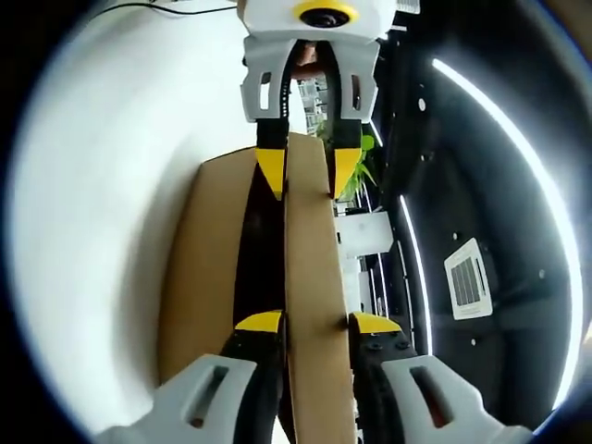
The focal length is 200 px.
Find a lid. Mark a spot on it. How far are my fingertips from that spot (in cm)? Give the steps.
Where the fingertips would meet: pixel (326, 305), depth: about 12.8 cm
Lid: pixel (311, 259), depth: about 13.1 cm
Forward = object depth - fingertip depth = 13.1 - 12.8 = 0.3 cm
Right of the fingertips: about -1.1 cm
Down from the fingertips: about -3.3 cm
Total distance = sqrt(forward^2 + right^2 + down^2) = sqrt(0.3^2 + (-1.1)^2 + (-3.3)^2) = 3.5 cm
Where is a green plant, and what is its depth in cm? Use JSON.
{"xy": [367, 142], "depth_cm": 62.3}
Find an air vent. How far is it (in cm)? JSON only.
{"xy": [467, 277], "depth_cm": 184.5}
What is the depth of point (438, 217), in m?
2.777
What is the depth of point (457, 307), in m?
2.000
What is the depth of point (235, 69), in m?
0.308
